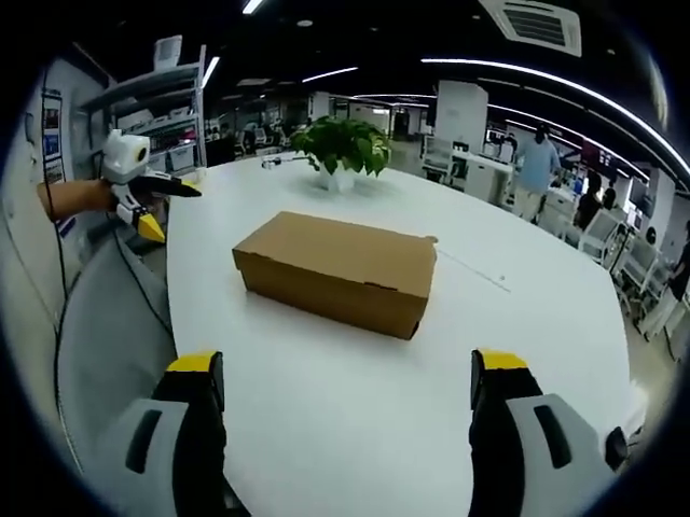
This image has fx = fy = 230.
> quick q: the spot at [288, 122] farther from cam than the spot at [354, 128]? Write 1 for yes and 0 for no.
1
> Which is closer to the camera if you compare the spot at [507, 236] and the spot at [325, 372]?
spot at [325, 372]
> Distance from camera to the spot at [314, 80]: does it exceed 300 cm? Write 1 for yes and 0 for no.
1
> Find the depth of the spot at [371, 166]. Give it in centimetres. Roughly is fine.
77
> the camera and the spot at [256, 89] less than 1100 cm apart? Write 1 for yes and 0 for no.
1
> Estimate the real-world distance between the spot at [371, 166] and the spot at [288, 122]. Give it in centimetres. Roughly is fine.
595
